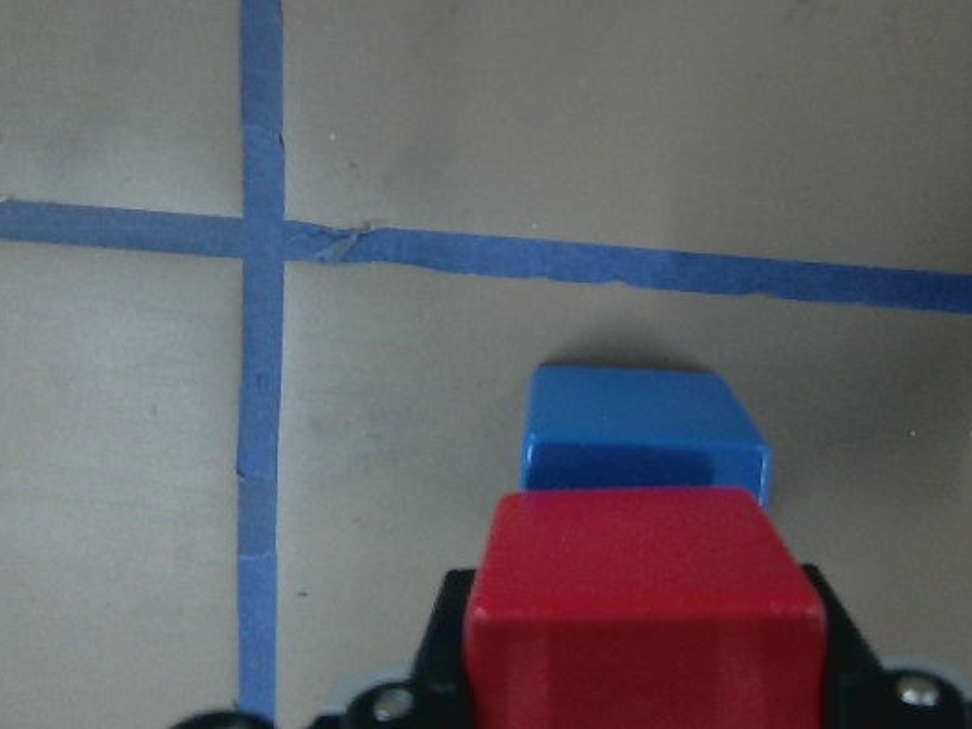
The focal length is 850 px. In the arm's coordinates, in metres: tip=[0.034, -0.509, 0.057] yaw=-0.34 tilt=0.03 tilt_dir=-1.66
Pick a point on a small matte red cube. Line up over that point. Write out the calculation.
Small matte red cube: pixel (638, 616)
Going straight down, the gripper lands at: (628, 612)
Offset right in the image ≈ 0.000 m
Offset up in the image ≈ 0.016 m
Image right, in the arm's axes = (cos(yaw), sin(yaw)) = (cos(-0.34), sin(-0.34)) = (0.943, -0.333)
Image up, in the arm's axes = (-sin(yaw), cos(yaw)) = (0.333, 0.943)
Move = offset right * image right + offset up * image up = 0.000 * (0.943, -0.333) + 0.016 * (0.333, 0.943) = (0.005, 0.015) m
Target = tip + move = (0.034, -0.509) + (0.005, 0.015) = (0.039, -0.494) m
Length of the move = sqrt(0.005^2 + 0.015^2) = 0.016 m
Lined up to begin with (within 0.02 m)? 0.016 < 0.02, so yes
